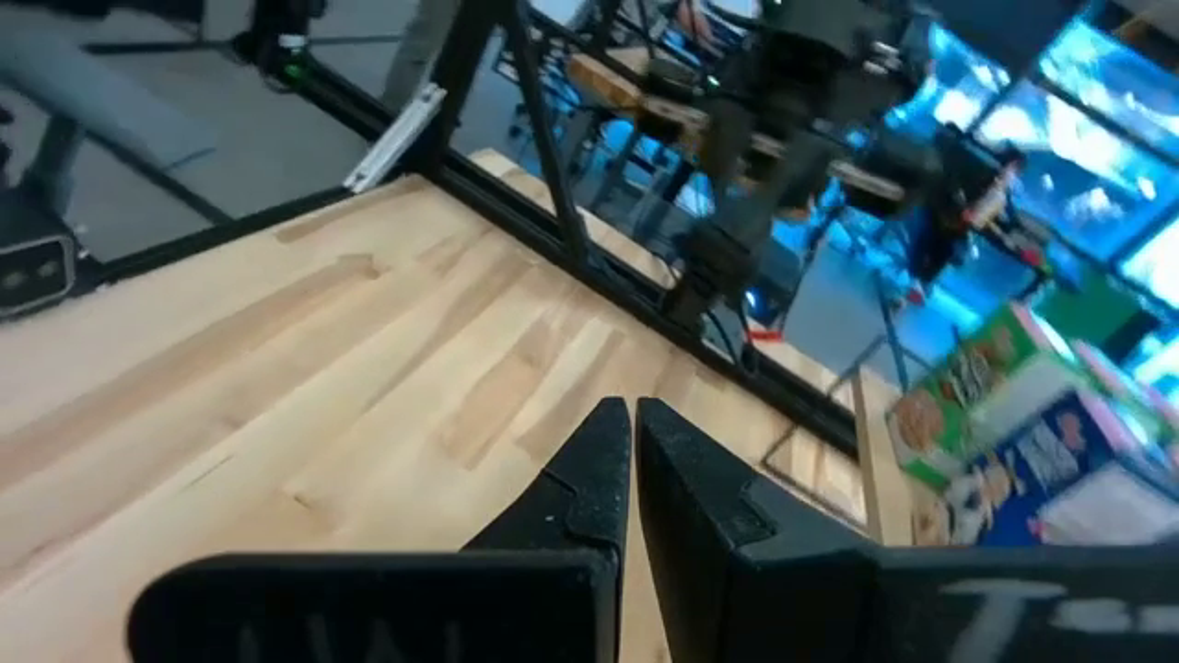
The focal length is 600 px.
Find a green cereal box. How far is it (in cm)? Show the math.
Location: (1008, 371)
Edges: (897, 452), (1058, 335)
Apparent span = √((1058 − 897)² + (452 − 335)²) = 199 px
Physical span ≈ 12.7 cm
Distance from the camera = focal length × physical span / apparent span = 600 × 12.7 / 199 = 38.3 cm
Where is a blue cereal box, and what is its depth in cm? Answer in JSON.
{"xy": [1074, 485], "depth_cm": 27.9}
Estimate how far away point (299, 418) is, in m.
0.40
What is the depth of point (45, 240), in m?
0.35
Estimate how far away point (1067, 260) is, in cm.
402.7
